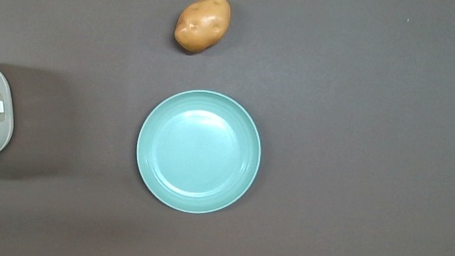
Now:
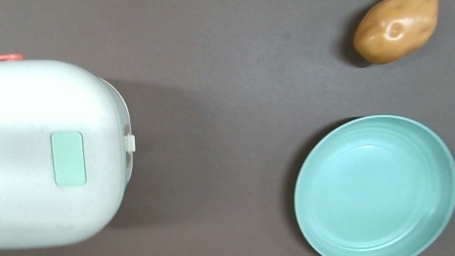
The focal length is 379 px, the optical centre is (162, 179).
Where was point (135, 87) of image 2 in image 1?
[17, 68]
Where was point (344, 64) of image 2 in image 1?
[175, 52]
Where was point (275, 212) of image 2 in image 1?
[127, 167]
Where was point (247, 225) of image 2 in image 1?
[106, 177]
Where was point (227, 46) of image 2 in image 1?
[85, 38]
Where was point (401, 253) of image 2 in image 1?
[224, 201]
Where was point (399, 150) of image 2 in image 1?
[218, 119]
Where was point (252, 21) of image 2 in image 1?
[103, 20]
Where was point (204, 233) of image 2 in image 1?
[73, 183]
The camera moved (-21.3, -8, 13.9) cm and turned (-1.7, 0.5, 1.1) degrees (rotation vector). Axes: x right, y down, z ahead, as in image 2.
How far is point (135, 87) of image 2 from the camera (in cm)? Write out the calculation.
Same point in image 1: (17, 68)
Lens distortion: small
Without the rotation = (17, 68) rotated by (1.7, -0.5, -1.1) degrees = (10, 58)
Shift in x = 10 − 135 = -125 px
Pixels from centre = 10 − 162 = -152 px
Depth = (focal length × move right − pixels from centre × move ahead) ÷ shift = (379 × (-21.3) − (-152) × 13.9) ÷ (-125) = (-8072.7 − (-2112.8)) ÷ (-125) = -5959.9 ÷ (-125) = 47.7 cm
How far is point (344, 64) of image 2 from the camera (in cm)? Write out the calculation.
Same point in image 1: (175, 52)
Lens distortion: small
Without the rotation = (175, 52) rotated by (1.7, -0.5, -1.1) degrees = (169, 39)
Shift in x = 169 − 344 = -175 px
Pixels from centre = 169 − 162 = 7 px
Depth = (focal length × move right − pixels from centre × move ahead) ÷ shift = (379 × (-21.3) − 7 × 13.9) ÷ (-175) = (-8072.7 − 97.3) ÷ (-175) = -8170 ÷ (-175) = 46.7 cm
